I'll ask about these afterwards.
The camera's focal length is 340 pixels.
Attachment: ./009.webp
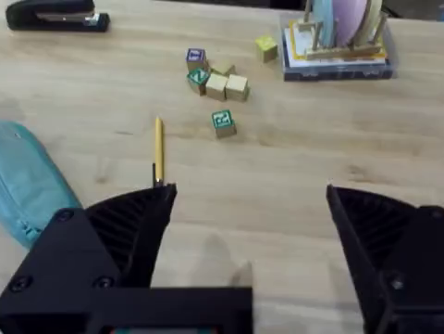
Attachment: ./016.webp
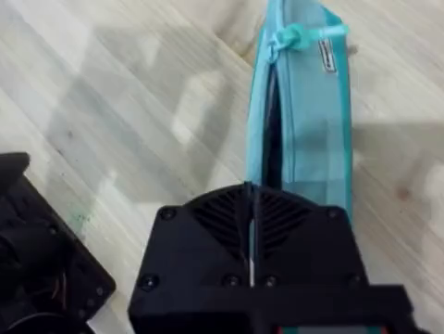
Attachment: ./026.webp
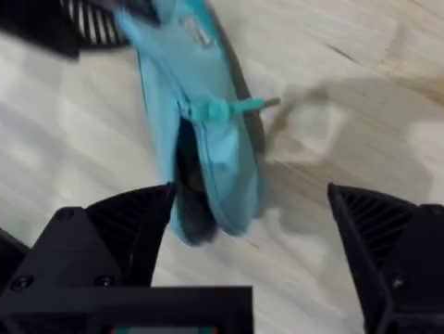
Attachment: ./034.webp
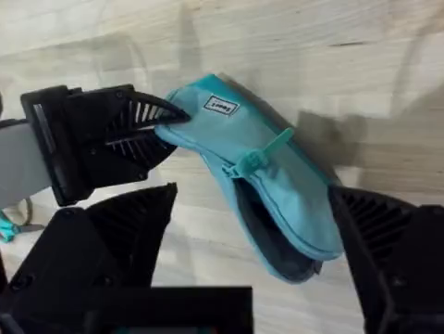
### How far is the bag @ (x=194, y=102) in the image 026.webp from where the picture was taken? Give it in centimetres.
26.8 centimeters.

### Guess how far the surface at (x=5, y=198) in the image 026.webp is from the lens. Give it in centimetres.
45.3 centimeters.

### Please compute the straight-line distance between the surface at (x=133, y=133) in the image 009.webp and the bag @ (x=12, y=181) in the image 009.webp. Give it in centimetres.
17.8 centimeters.

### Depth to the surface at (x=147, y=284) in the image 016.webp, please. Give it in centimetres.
11.6 centimeters.

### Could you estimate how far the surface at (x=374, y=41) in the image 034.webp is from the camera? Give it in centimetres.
28.5 centimeters.

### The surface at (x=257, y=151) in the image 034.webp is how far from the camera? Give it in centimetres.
29.0 centimeters.

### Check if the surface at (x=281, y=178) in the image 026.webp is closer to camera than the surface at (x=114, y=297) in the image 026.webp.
No.

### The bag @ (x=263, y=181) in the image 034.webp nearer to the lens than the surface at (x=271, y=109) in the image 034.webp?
Yes.

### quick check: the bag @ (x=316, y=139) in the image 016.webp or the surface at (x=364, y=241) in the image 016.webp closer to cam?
The bag @ (x=316, y=139) in the image 016.webp.

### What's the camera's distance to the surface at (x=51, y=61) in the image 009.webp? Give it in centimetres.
63.4 centimeters.

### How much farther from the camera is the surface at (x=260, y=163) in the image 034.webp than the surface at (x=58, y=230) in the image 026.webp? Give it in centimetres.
15.2 centimeters.

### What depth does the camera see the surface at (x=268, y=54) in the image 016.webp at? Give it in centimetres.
22.6 centimeters.

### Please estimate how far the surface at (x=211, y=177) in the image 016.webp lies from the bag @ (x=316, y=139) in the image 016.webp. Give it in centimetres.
14.5 centimeters.

